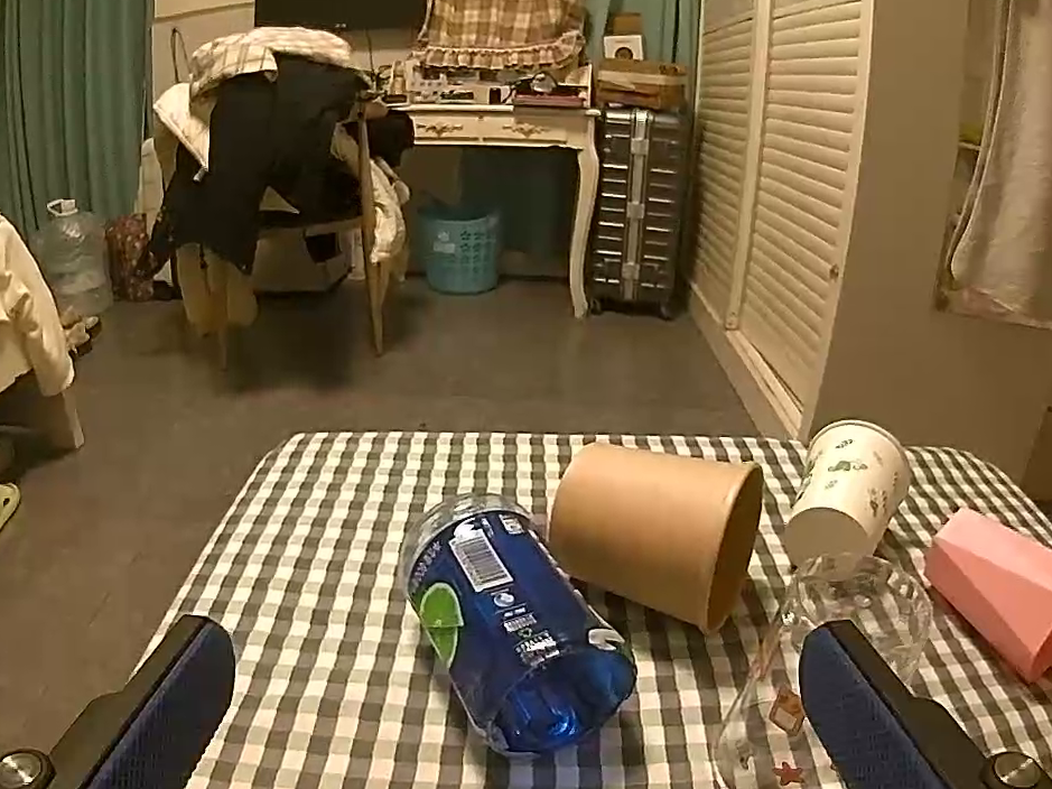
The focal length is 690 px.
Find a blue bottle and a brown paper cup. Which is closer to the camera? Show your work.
Blue bottle: at (538, 669), depth ≈ 23.2 cm
Brown paper cup: at (650, 528), depth ≈ 30.2 cm
Depths: 23.2 < 30.2
Answer: blue bottle
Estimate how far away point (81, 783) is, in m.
0.06
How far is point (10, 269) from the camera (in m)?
1.10
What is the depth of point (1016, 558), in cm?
28.4
